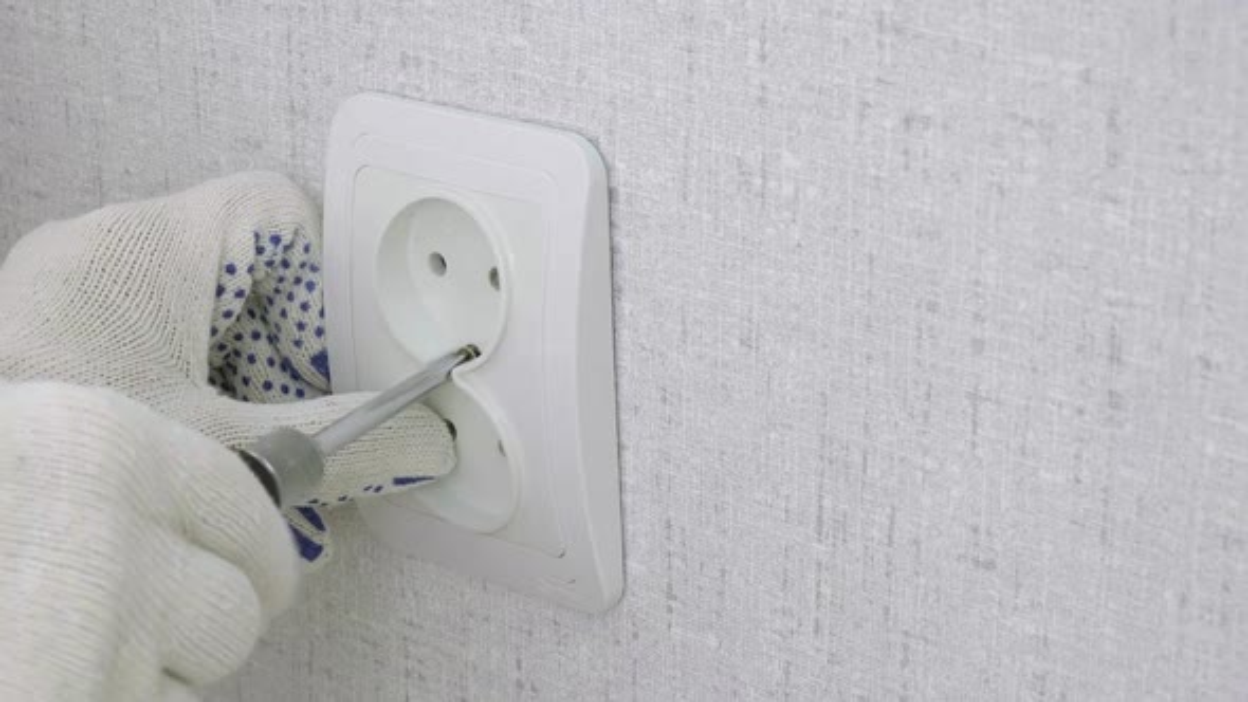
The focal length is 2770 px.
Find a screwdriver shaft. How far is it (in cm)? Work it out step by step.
Position in the image: (390, 402)
Edges: (318, 447), (474, 349)
Apparent size = sqrt((474 - 318)^2 + (447 - 349)^2) = 184 px
True size: about 4.2 cm
Depth = focal length * true size / apparent size = 2770 * 4.2 / 184 = 63.2 cm
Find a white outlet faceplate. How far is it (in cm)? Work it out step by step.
Position in the image: (500, 294)
Edges: (419, 104), (563, 603)
Apparent size = sqrt((563 - 419)^2 + (603 - 104)^2) = 519 px
True size: about 12.0 cm
Depth = focal length * true size / apparent size = 2770 * 12.0 / 519 = 64.0 cm
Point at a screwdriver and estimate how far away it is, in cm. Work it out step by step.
Position in the image: (309, 453)
Edges: (261, 481), (476, 349)
Apparent size = sqrt((476 - 261)^2 + (481 - 349)^2) = 252 px
True size: about 5.6 cm
Depth = focal length * true size / apparent size = 2770 * 5.6 / 252 = 61.6 cm
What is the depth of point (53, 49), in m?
0.727
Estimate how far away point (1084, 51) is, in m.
0.539
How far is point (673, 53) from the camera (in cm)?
59.5
